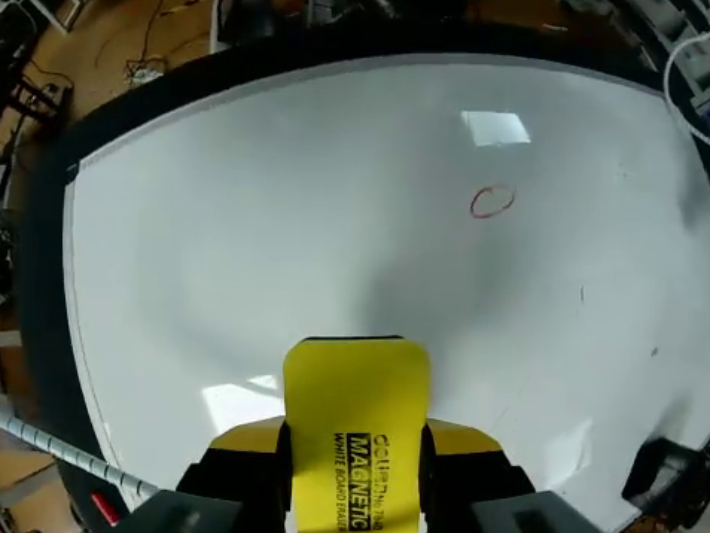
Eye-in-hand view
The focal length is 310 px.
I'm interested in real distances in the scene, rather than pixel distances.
**What's the straight distance from the spot at (591, 425) over to the spot at (310, 422)? Reply in plain English.**
The vector from the spot at (591, 425) to the spot at (310, 422) has a length of 27.4 centimeters.

**What is the distance between the spot at (453, 231) and the spot at (481, 119), measured point to point? Reply in plain English.**
The distance of the spot at (453, 231) from the spot at (481, 119) is about 10.8 centimeters.

**the depth at the spot at (453, 231)? Reply in plain English.**
Measured from the camera, the spot at (453, 231) is 21.7 centimeters away.

**how far away is the spot at (377, 381) from the spot at (180, 276)
Reply in plain English.**
The direct distance between the spot at (180, 276) and the spot at (377, 381) works out to 18.1 centimeters.

**The spot at (310, 422): less than 5 centimeters from camera? Answer yes or no.**
no

**Say whether the spot at (319, 250) is located less than 10 centimeters from the camera that shot this. Answer yes or no.**
no

**What depth would a depth sensor at the camera report for the spot at (591, 425)? Reply in plain English.**
The camera is separated from the spot at (591, 425) by 19.9 centimeters.

**What's the distance from my viewpoint to the spot at (377, 381)? Reply in plain English.**
The spot at (377, 381) lies at roughly 9.3 centimeters from the camera.

